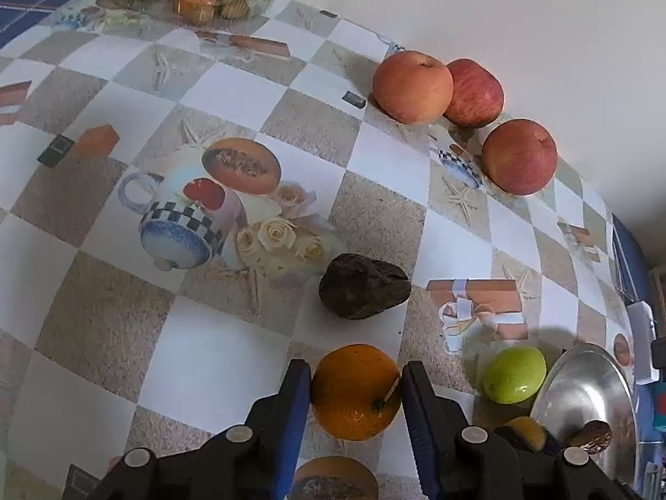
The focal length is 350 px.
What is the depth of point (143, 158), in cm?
17.8
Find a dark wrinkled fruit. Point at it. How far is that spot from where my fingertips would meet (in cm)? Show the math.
Where the fingertips would meet: at (351, 367), depth ≈ 13.1 cm
Dark wrinkled fruit: at (357, 286), depth ≈ 17.6 cm
Forward = object depth − fingertip depth = 17.6 − 13.1 = 4.5 cm
Right of the fingertips ≈ 0.3 cm
Down from the fingertips ≈ -3.0 cm
Distance = √(forward² + right² + down²) = √(4.5² + 0.3² + (-3.0)²) = 5.4 cm
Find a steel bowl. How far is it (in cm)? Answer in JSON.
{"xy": [584, 388], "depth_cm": 26.9}
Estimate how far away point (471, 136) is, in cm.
33.9
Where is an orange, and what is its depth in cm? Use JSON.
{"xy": [353, 378], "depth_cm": 11.1}
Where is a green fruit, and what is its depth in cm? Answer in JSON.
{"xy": [513, 378], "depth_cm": 19.8}
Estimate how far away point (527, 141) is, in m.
0.275
